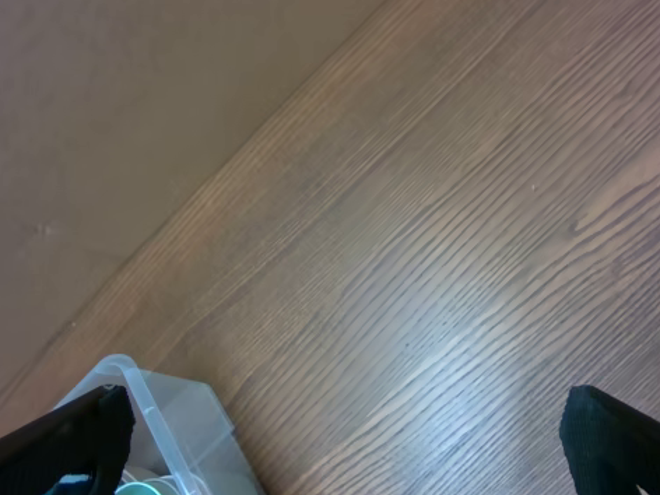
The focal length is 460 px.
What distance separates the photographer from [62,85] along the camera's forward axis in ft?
1.424

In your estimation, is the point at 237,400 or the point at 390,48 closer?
the point at 237,400

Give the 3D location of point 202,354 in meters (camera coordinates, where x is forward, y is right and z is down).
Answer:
(0.549, -0.153, 0.128)

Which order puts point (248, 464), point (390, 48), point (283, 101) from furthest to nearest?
1. point (283, 101)
2. point (390, 48)
3. point (248, 464)

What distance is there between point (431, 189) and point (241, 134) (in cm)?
27.1

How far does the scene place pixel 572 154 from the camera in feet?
1.467

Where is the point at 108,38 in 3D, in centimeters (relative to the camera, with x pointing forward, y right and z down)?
(43.0, -21.0, -19.8)

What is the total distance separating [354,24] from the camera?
0.594 meters

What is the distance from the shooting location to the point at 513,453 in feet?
1.294

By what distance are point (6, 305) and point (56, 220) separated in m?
0.141

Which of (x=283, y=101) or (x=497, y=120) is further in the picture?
(x=283, y=101)

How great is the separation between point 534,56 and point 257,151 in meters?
0.352

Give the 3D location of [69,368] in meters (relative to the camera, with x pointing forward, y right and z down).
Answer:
(0.625, -0.357, 0.166)

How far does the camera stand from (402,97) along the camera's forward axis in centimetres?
54.4

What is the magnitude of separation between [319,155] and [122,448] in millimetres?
496

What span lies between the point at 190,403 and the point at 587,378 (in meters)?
0.376

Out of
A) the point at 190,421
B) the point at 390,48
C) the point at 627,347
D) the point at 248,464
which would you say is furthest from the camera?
the point at 390,48

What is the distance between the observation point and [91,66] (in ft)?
1.436

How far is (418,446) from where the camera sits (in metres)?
0.426

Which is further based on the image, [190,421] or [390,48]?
[390,48]

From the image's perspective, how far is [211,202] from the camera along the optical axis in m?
0.611

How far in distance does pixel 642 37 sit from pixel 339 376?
47.0 cm

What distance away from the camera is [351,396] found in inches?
18.29
